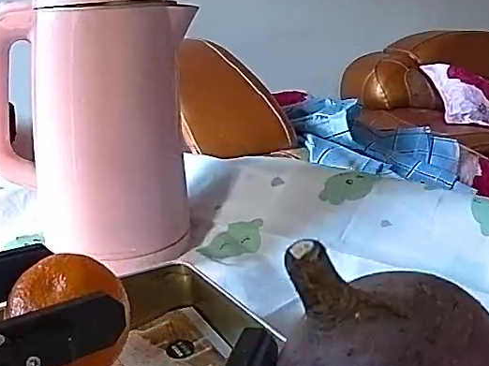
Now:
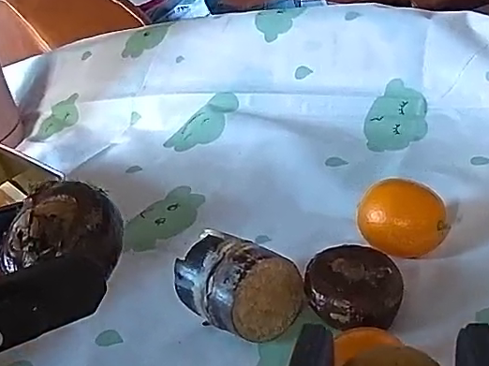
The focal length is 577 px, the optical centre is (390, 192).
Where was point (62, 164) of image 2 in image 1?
[252, 303]
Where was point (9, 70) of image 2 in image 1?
[187, 167]
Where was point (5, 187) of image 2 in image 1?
[188, 312]
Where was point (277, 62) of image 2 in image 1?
out of view
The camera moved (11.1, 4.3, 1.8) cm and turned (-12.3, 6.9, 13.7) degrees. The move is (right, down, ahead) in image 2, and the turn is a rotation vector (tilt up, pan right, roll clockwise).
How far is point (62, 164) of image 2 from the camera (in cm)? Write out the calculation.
In image 1: (252, 303)
Lens distortion: too large to triangulate
Estimated depth ≈ 39.2 cm
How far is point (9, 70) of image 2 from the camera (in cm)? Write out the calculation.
In image 1: (187, 167)
Lens distortion: too large to triangulate
Estimated depth ≈ 52.1 cm
